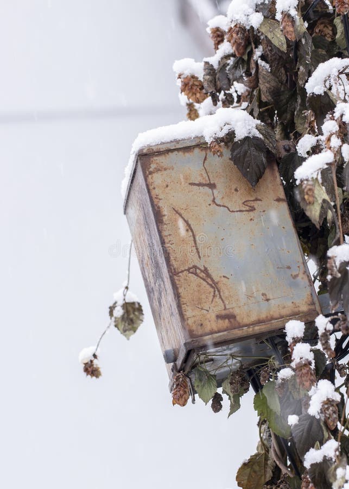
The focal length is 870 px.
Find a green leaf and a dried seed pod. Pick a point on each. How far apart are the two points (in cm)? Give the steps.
Green leaf: at (249, 158), depth ≈ 92.0 cm
Dried seed pod: at (180, 390), depth ≈ 95.8 cm
Difference in the image plane ≈ 26.1 cm
Depth difference = 95.8 - 92.0 = 3.8 cm
Straight-line distance = sqrt(difference in the image plane^2 + depth difference^2) = sqrt(26.1^2 + 3.8^2) = 26.4 cm
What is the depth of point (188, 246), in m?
0.917
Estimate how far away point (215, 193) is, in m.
0.935
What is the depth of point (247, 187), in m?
0.939
